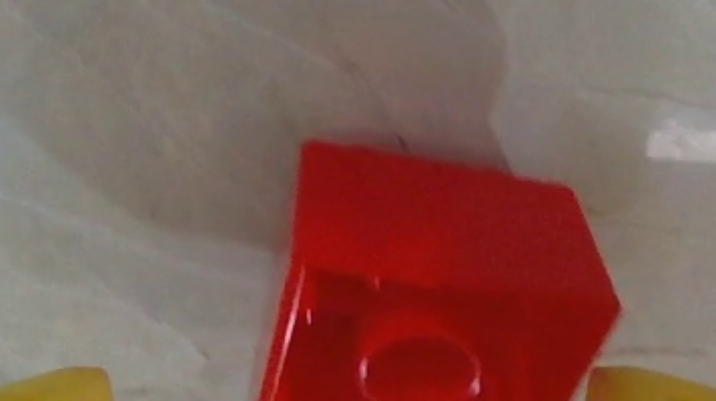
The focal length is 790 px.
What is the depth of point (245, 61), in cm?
8.7
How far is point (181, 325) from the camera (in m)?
0.108
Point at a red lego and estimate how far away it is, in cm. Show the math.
Pixel: (416, 359)
Endpoints: (270, 339), (572, 398)
Apparent span = √((572 - 270)² + (398 - 339)²) = 308 px
Physical span ≈ 3.1 cm
Distance from the camera = focal length × physical span / apparent span = 790 × 3.1 / 308 = 8.0 cm
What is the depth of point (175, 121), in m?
0.091
